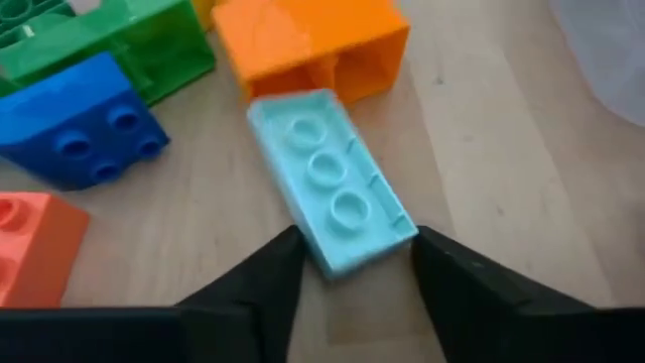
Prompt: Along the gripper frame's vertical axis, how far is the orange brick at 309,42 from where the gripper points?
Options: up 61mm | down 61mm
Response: up 61mm

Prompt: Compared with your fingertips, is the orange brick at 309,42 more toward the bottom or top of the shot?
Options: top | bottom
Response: top

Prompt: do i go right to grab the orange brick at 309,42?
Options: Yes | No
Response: No

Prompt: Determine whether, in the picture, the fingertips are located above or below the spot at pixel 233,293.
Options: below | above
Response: above

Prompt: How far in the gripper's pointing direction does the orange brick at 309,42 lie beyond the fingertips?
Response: 10mm

